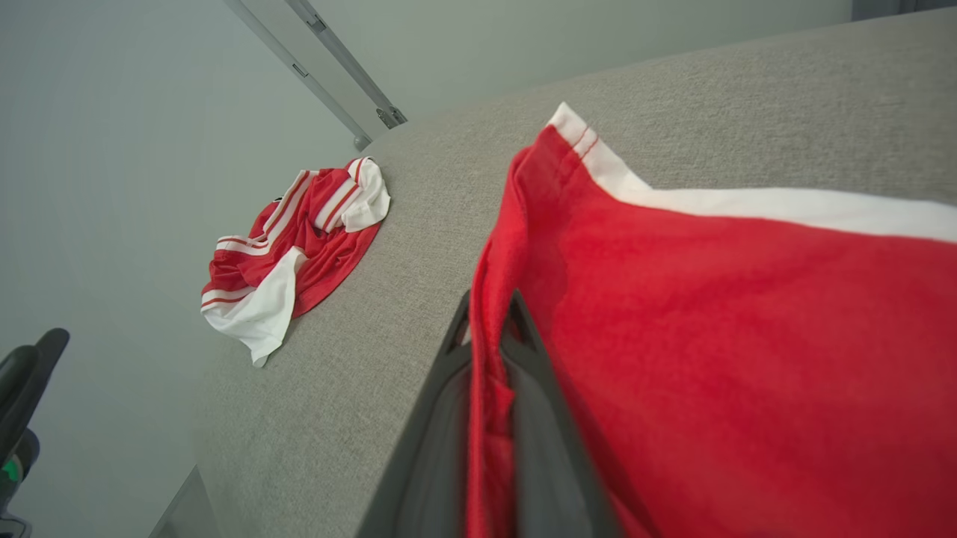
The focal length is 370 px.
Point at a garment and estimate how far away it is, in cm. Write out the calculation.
Pixel: (280, 267)
Endpoints: (216, 329), (374, 162)
Apparent size = sqrt((374 - 216)^2 + (329 - 162)^2) = 230 px
Real size ≈ 22.0 cm
Depth = focal length * real size / apparent size = 370 * 22.0 / 230 = 35.4 cm
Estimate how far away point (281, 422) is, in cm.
27.4
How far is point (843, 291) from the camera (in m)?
0.116
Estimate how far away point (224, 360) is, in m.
0.404
